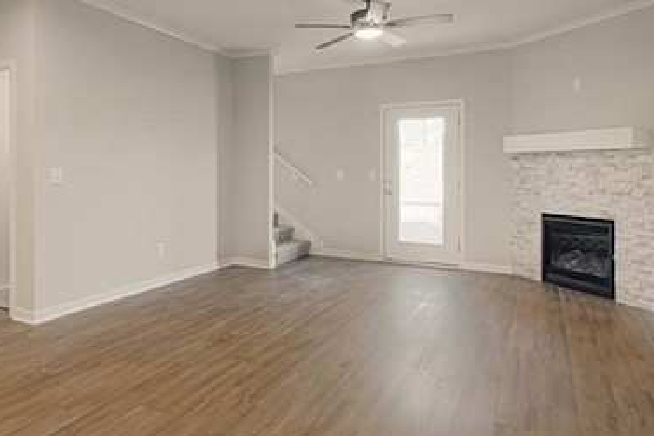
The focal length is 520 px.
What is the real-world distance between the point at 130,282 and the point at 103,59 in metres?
2.18

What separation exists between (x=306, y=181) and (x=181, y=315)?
12.5 feet

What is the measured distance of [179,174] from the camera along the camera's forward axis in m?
5.74

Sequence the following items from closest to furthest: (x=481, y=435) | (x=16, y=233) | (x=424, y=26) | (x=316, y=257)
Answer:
(x=481, y=435) < (x=16, y=233) < (x=424, y=26) < (x=316, y=257)

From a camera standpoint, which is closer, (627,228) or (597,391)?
(597,391)

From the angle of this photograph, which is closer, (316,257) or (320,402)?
(320,402)

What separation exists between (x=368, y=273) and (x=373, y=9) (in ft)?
10.5

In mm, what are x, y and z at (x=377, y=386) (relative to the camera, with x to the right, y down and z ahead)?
(269, 981, 3282)

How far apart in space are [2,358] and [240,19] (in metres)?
3.76

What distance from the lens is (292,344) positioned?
12.9 ft

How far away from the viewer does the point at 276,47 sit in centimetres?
642

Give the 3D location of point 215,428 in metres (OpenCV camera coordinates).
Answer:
(-0.57, 1.04, 2.65)

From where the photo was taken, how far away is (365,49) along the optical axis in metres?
6.79

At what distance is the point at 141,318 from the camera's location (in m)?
4.33

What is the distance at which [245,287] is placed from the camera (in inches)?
223

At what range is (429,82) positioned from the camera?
280 inches

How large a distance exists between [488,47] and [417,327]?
12.9 ft

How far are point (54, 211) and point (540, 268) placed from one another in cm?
523

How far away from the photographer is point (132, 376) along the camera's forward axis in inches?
125

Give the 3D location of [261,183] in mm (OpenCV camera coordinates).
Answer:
(-874, -457, 6712)

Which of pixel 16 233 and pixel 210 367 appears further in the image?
pixel 16 233

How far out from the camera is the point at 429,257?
7321mm

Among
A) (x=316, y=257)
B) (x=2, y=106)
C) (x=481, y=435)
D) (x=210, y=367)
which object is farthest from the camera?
(x=316, y=257)
